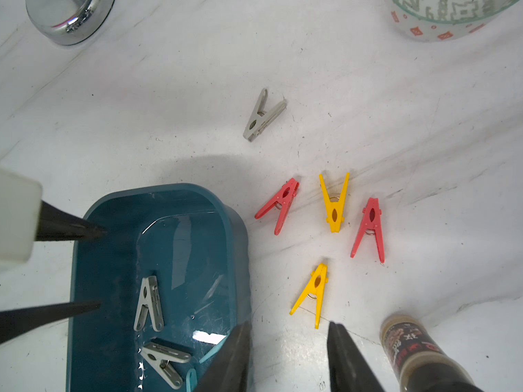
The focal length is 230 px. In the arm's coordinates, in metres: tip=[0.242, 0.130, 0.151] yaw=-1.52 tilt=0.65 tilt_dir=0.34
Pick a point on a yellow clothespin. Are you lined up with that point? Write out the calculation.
Yellow clothespin: at (314, 287)
Going straight down, the gripper lands at: (319, 286)
Error right in the picture ≈ -0.005 m
Error up in the picture ≈ -0.002 m
Picture right, in the arm's axes = (cos(yaw), sin(yaw)) = (cos(-1.52), sin(-1.52)) = (0.051, -0.999)
Picture up, in the arm's axes = (-sin(yaw), cos(yaw)) = (0.999, 0.051)
Move = error right · picture right + error up · picture up = -0.005 · (0.051, -0.999) + (-0.002) · (0.999, 0.051) = (-0.002, 0.005) m
New position = tip + move = (0.242, 0.130) + (-0.002, 0.005) = (0.240, 0.135) m
Length of the move = √((-0.002)² + 0.005²) = 0.005 m
Lined up (within 0.02 m)? 0.005 < 0.02, so yes
